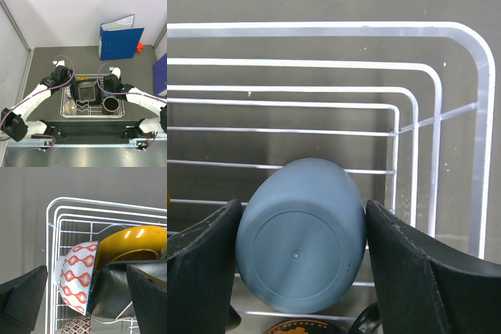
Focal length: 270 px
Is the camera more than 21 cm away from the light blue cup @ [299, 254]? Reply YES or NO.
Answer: NO.
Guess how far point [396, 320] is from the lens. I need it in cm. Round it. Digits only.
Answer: 9
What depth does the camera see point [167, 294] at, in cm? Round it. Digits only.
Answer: 6
